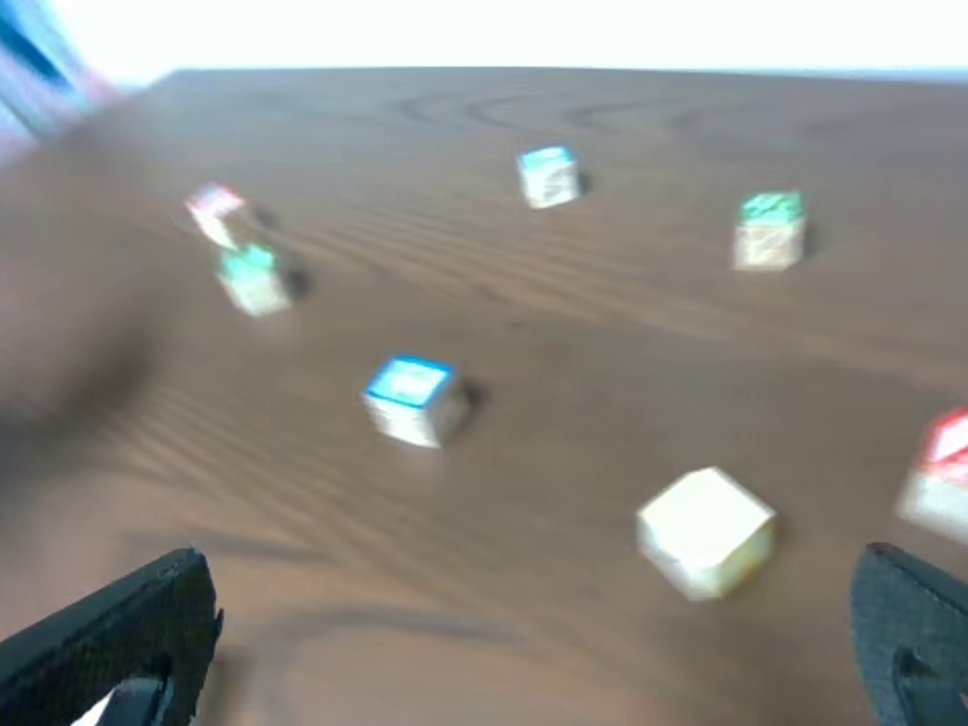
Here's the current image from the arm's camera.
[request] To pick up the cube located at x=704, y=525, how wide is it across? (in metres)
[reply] About 0.044 m.
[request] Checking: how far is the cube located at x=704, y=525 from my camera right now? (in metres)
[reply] Somewhere near 0.236 m.
